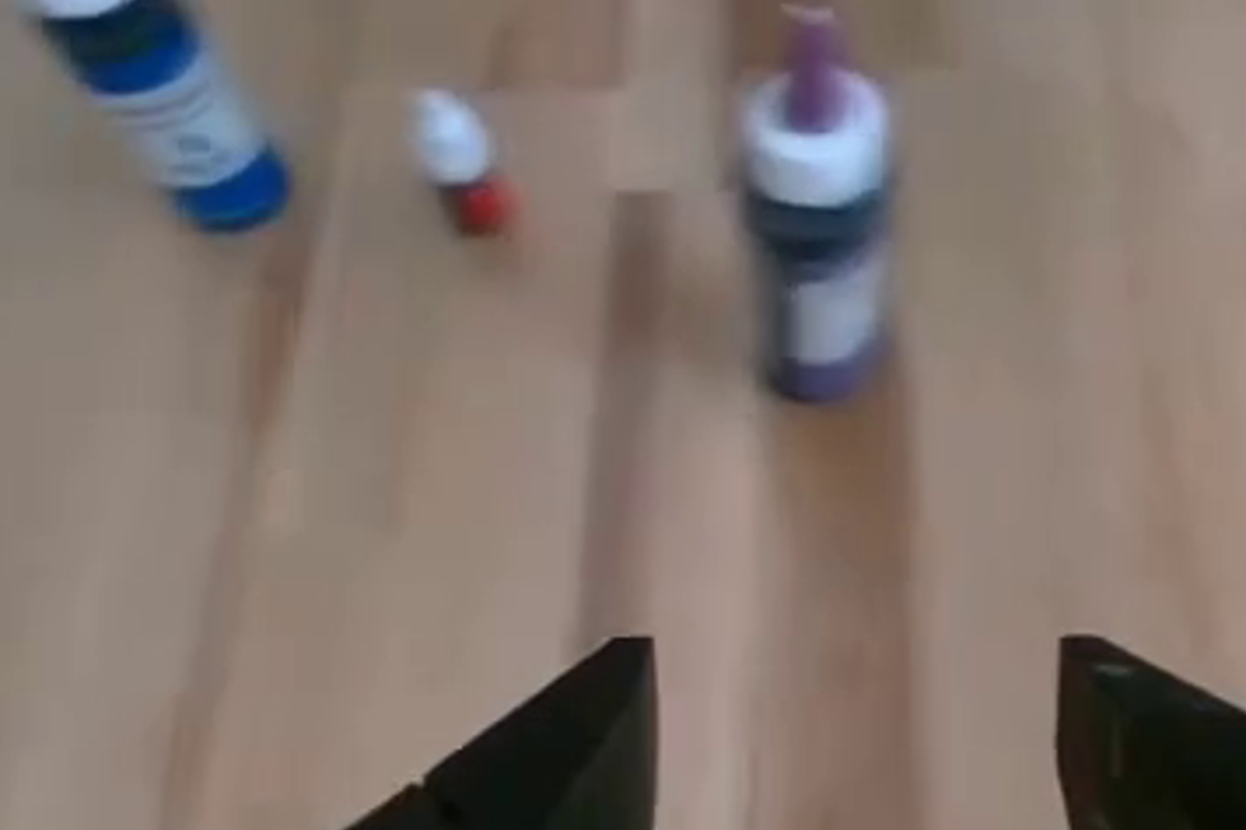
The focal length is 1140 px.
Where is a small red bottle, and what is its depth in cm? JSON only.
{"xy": [449, 131], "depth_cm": 30.4}
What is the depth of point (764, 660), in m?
0.284
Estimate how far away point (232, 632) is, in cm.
29.0
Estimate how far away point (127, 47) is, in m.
0.277
